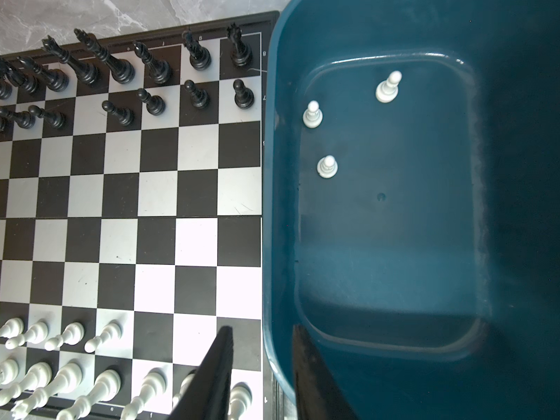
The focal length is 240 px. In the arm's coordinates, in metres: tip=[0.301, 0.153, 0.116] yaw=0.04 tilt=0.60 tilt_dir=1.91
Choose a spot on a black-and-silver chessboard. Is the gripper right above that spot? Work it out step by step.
Black-and-silver chessboard: at (112, 223)
Spot straight below the gripper: (272, 308)
Gap right in the image ≈ -0.146 m
Gap up in the image ≈ 0.046 m
Image right, in the arm's axes = (cos(yaw), sin(yaw)) = (cos(0.04), sin(0.04)) = (0.999, 0.040)
Image up, in the arm's axes = (-sin(yaw), cos(yaw)) = (-0.040, 0.999)
Move = gap right × image right + gap up × image up = -0.146 × (0.999, 0.040) + 0.046 × (-0.040, 0.999) = (-0.148, 0.040) m
Goal = tip + move = (0.301, 0.153) + (-0.148, 0.040) = (0.153, 0.193) m
Distance to move = √((-0.148)² + 0.040²) = 0.153 m
Lined up (within 0.02 m)? 0.153 ≥ 0.02, so no
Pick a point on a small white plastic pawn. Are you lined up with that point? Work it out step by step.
Small white plastic pawn: at (387, 88)
Spot straight below the gripper: (272, 308)
Gap right in the image ≈ 0.084 m
Gap up in the image ≈ 0.141 m
Image right, in the arm's axes = (cos(yaw), sin(yaw)) = (cos(0.04), sin(0.04)) = (0.999, 0.040)
Image up, in the arm's axes = (-sin(yaw), cos(yaw)) = (-0.040, 0.999)
Move = gap right × image right + gap up × image up = 0.084 × (0.999, 0.040) + 0.141 × (-0.040, 0.999) = (0.078, 0.144) m
Goal = tip + move = (0.301, 0.153) + (0.078, 0.144) = (0.379, 0.297) m
Distance to move = √(0.078² + 0.144²) = 0.164 m
Lined up (within 0.02 m)? 0.164 ≥ 0.02, so no
